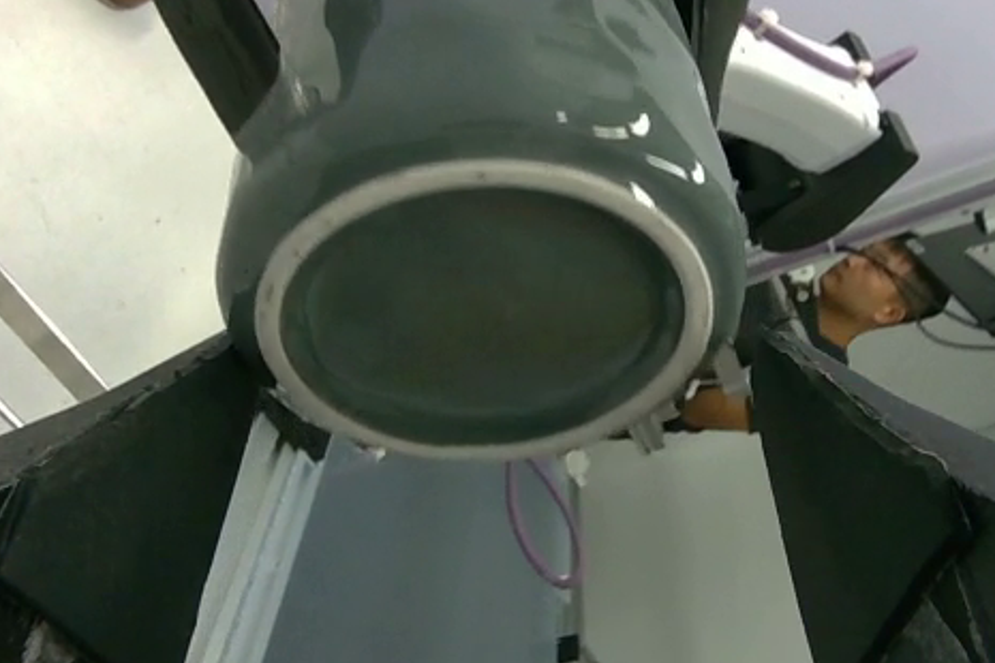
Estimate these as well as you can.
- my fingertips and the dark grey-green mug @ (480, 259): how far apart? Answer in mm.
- Around 35 millimetres to the dark grey-green mug @ (480, 259).
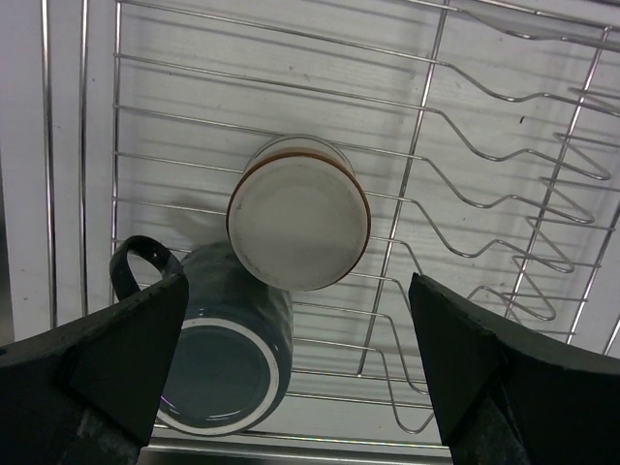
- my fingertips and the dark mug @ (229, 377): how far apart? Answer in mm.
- Around 77 millimetres to the dark mug @ (229, 377).
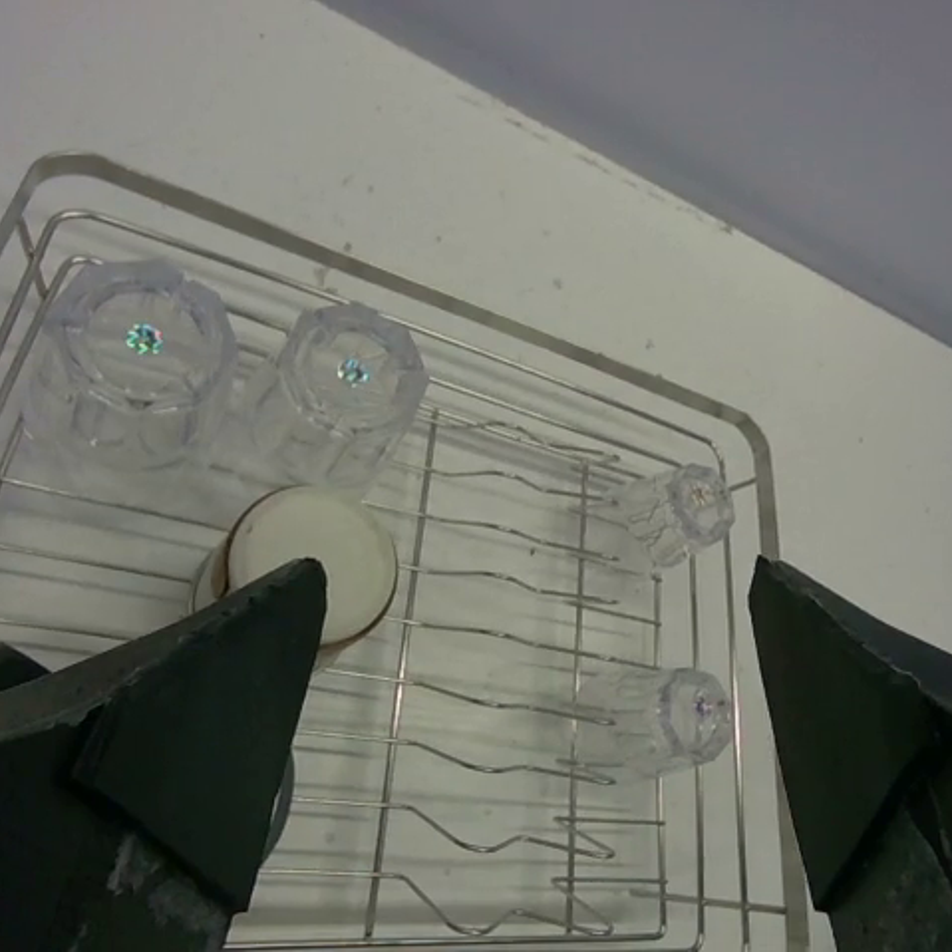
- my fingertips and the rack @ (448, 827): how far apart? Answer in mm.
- Around 310 millimetres to the rack @ (448, 827).
